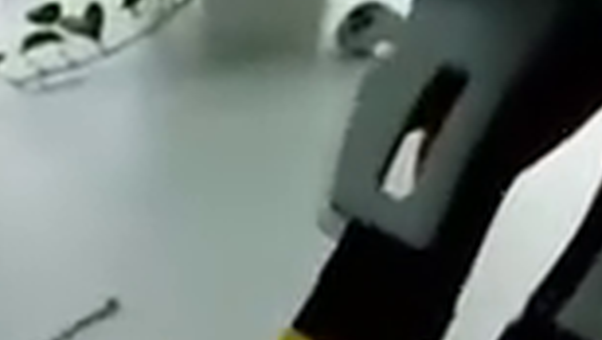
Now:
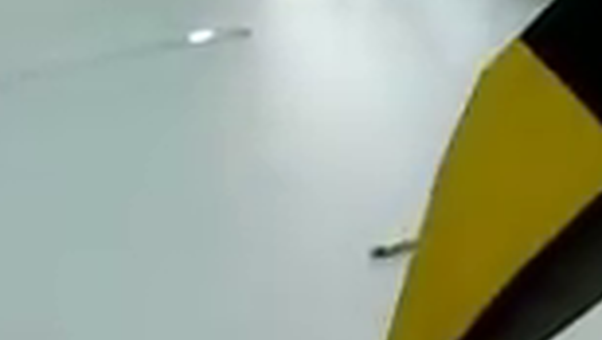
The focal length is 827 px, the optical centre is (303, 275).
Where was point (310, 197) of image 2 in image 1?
out of view
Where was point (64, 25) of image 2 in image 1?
out of view
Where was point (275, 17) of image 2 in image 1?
out of view
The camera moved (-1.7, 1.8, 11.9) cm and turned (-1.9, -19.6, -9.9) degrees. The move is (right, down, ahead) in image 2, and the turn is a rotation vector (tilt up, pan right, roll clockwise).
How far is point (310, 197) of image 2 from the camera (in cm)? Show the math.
Same point in image 1: out of view, so can't triangulate
Depth by eye ≈ 28.8 cm
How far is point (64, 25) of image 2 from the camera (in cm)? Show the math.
Same point in image 1: out of view, so can't triangulate
Depth by eye ≈ 50.3 cm
